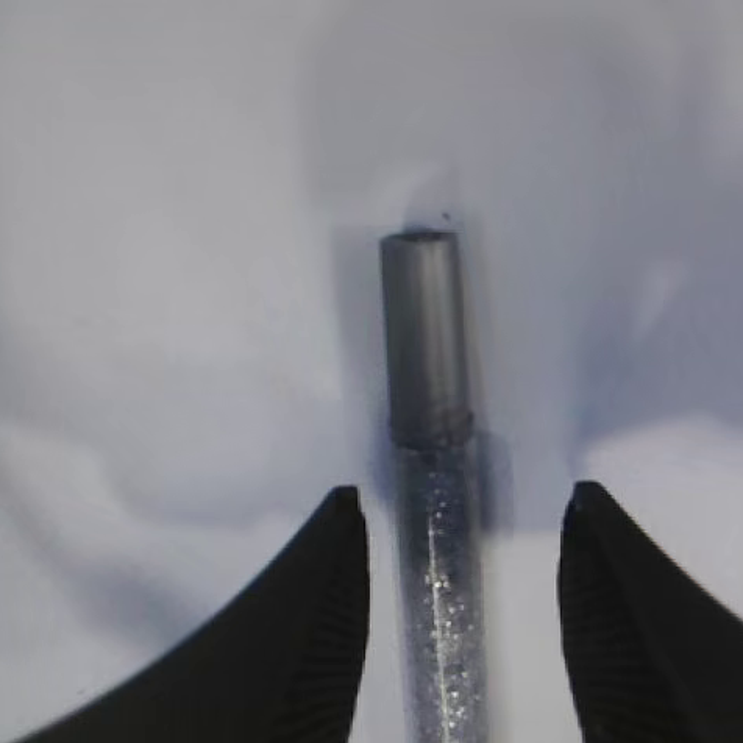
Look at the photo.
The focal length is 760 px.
The move that takes the tool tip to the colored glue at column 433, row 529, in its own frame, is 4 mm left, 7 mm down and 3 mm forward.
